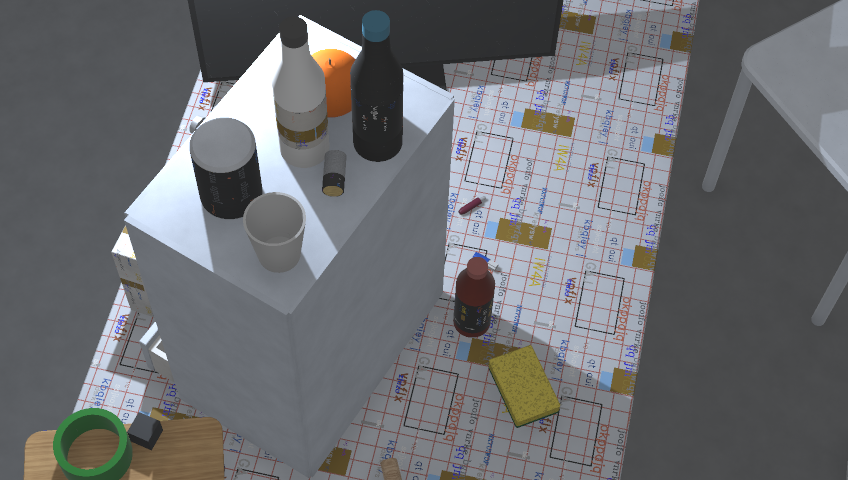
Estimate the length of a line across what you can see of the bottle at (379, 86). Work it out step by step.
True size ≈ 5.7 cm
Endpoints: (351, 86), (402, 86)
Apparent size = 402 - 351 = 51 px
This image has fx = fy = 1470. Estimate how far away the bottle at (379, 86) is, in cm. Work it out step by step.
Depth = focal length * true size / apparent size = 1470 * 5.7 / 51 = 164.3 cm
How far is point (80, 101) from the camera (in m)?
3.290
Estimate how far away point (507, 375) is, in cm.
215.8
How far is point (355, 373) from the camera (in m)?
2.029
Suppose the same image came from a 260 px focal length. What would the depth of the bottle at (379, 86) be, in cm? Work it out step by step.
Depth = focal length * true size / apparent size = 260 * 5.7 / 51 = 29.1 cm
